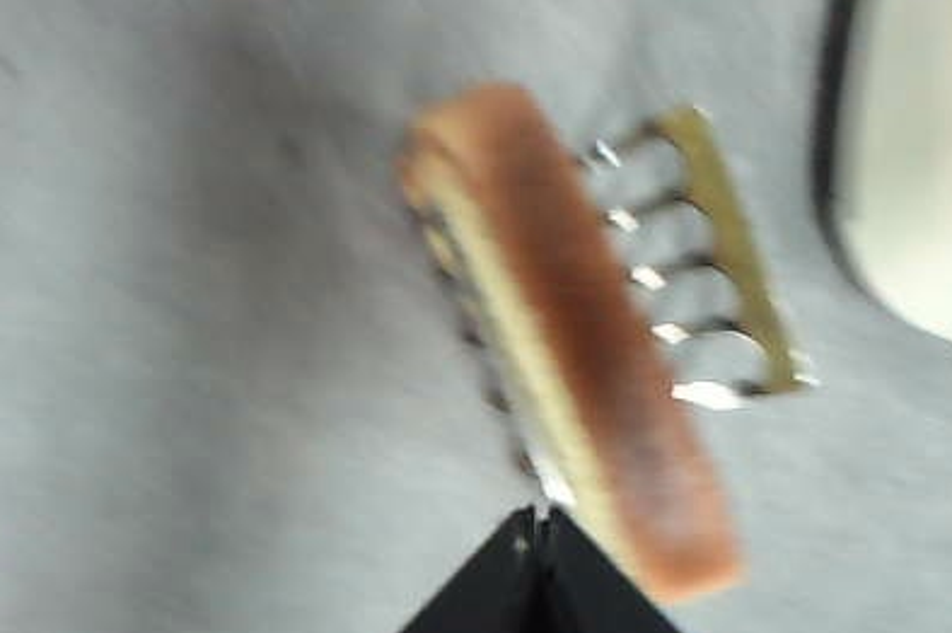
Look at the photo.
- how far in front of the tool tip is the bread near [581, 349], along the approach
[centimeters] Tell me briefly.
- The approach depth from the fingertips to the bread near [581, 349] is about 8.4 cm.
